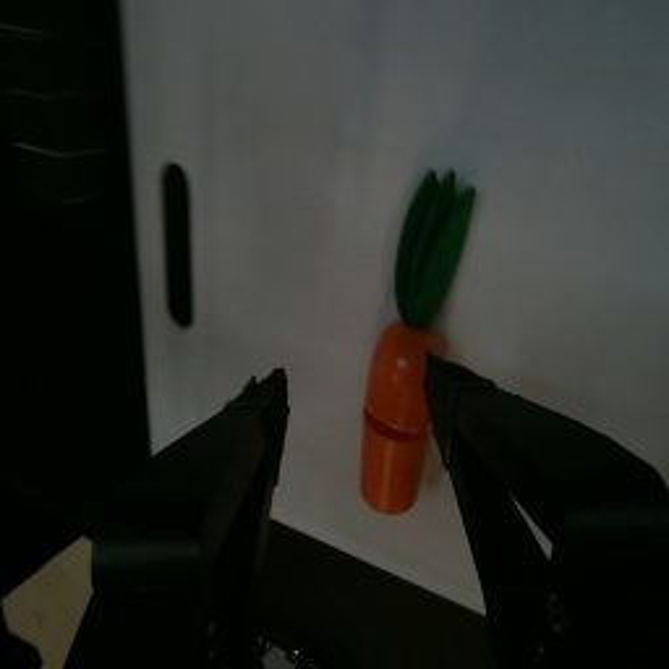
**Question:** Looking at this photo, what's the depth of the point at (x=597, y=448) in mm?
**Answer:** about 81 mm

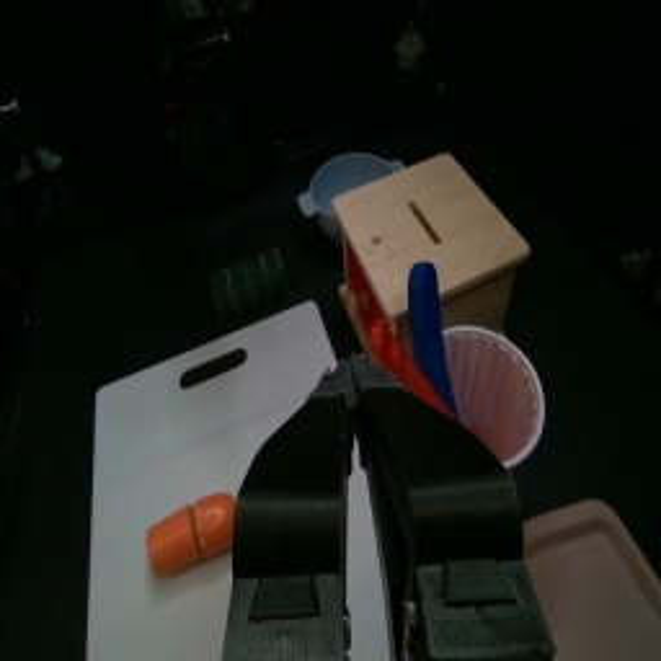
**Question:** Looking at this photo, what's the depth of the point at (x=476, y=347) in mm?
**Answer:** about 344 mm

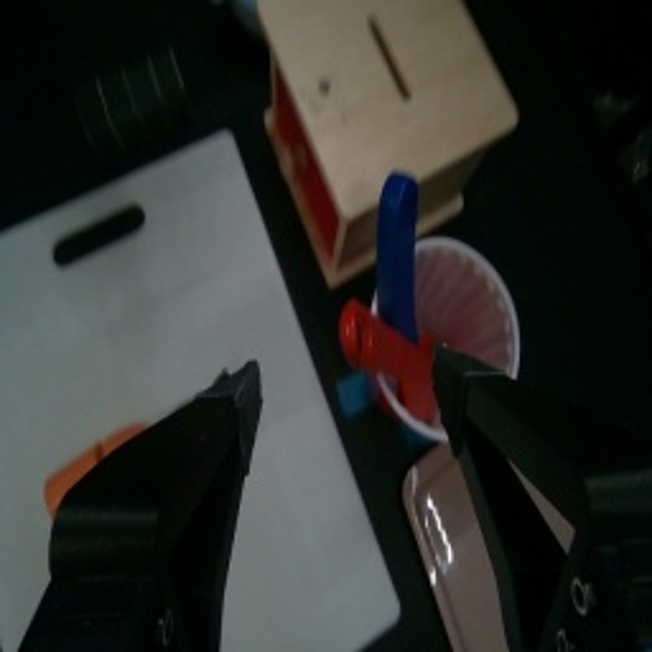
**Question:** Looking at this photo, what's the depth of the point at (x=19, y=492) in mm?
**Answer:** about 334 mm

